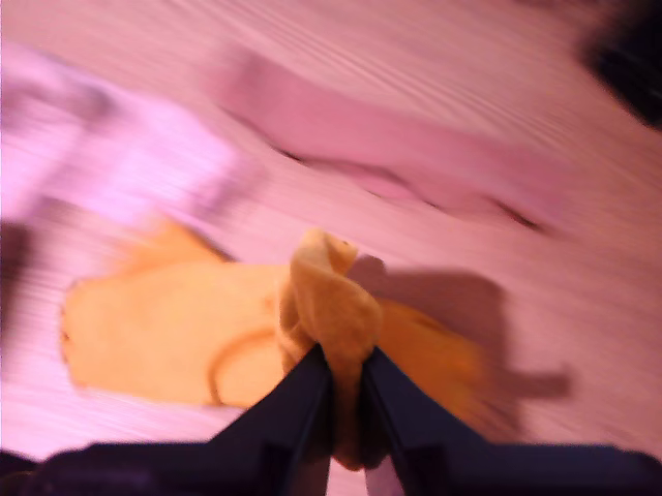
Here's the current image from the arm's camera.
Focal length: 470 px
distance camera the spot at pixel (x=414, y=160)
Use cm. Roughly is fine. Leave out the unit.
33
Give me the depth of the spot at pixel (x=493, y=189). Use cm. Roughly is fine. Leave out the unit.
33
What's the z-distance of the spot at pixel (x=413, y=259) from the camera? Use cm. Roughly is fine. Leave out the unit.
31
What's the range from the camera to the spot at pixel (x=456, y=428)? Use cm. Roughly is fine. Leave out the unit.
8
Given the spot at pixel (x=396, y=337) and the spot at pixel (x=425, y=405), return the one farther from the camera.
spot at pixel (x=396, y=337)
